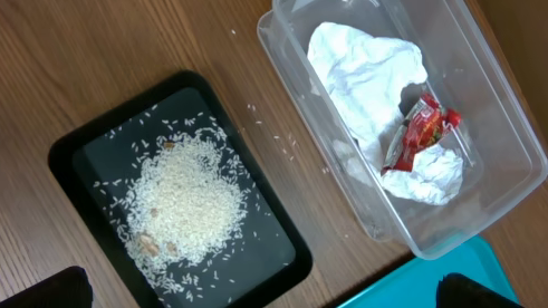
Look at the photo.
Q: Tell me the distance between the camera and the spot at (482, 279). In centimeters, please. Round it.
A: Approx. 49 cm
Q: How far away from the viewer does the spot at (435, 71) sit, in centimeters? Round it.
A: Approx. 47 cm
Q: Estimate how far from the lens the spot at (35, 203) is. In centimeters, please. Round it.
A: Approx. 39 cm
